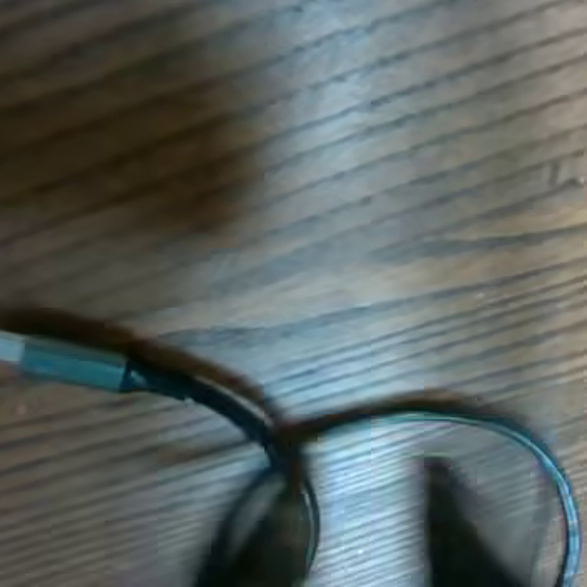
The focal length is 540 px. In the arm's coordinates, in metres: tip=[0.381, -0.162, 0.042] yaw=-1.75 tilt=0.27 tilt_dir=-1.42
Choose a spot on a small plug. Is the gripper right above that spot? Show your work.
Small plug: pixel (50, 360)
Going straight down, the gripper lands at: (319, 349)
Gap right in the picture ≈ -0.061 m
Gap up in the picture ≈ 0.007 m (measured parallel to the ground, though from here the point appears below the landing spot)
Picture right, in the arm's axes = (cos(yaw), sin(yaw)) = (cos(-1.75), sin(-1.75)) = (-0.178, -0.984)
Picture up, in the arm's axes = (-sin(yaw), cos(yaw)) = (0.984, -0.178)
Move = gap right × picture right + gap up × picture up = -0.061 × (-0.178, -0.984) + 0.007 × (0.984, -0.178) = (0.018, 0.059) m
New position = tip + move = (0.381, -0.162) + (0.018, 0.059) = (0.399, -0.103) m
Length of the move = √(0.018² + 0.059²) = 0.062 m
Lined up (within 0.02 m)? 0.062 ≥ 0.02, so no
